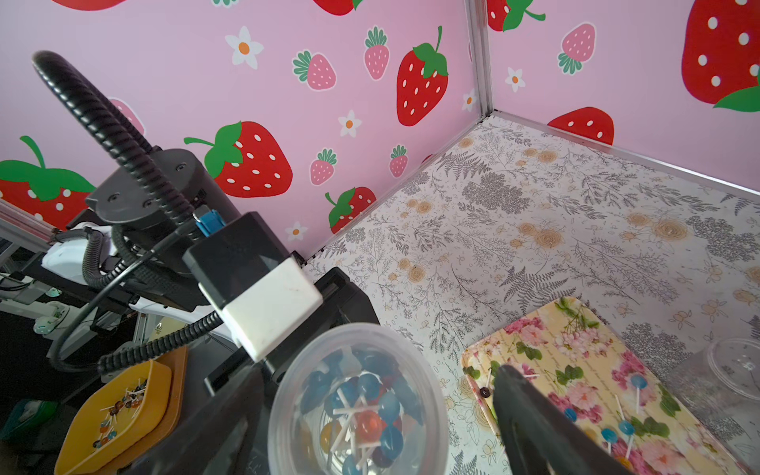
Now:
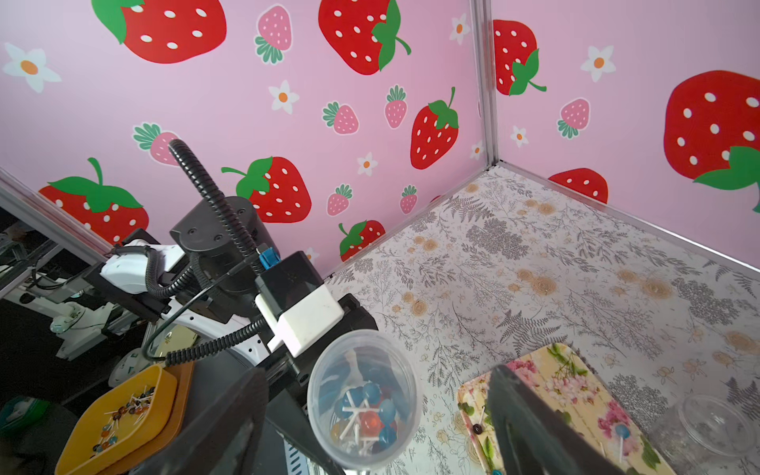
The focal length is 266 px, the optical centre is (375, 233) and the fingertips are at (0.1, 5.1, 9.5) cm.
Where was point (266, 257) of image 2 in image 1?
[206, 225]
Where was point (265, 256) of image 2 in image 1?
[204, 222]
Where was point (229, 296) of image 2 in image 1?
[175, 280]
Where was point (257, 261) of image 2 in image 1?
[197, 232]
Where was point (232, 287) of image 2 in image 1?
[182, 268]
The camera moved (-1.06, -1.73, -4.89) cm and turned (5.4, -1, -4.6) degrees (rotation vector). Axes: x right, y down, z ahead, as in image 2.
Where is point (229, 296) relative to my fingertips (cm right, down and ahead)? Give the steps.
Same point in image 1: (175, 280)
Lens distortion: small
Without the rotation = (175, 280) rotated by (-5.4, 1, 4.6) degrees = (174, 289)
Parallax in x = 174 - 229 = -55 px
Pixels from centre = 174 - 375 = -201 px
Depth = (focal length · move right - pixels from centre · move ahead) / parallax = (266 · (-1.06) - (-201) · (-4.89)) / (-55) = (-281.96 - 982.89) / (-55) = -1264.85 / (-55) = 23.0 cm
Right of the camera ≈ -12.7 cm
Down from the camera ≈ 5.1 cm
From the fingertips = (right, down, depth) - fingertips = (-12.7, 5.1, 23.0) - (0.1, 5.1, 9.5) = (-12.8, 0.0, 13.5) cm
If I closed now, would that point be between the fingertips? no
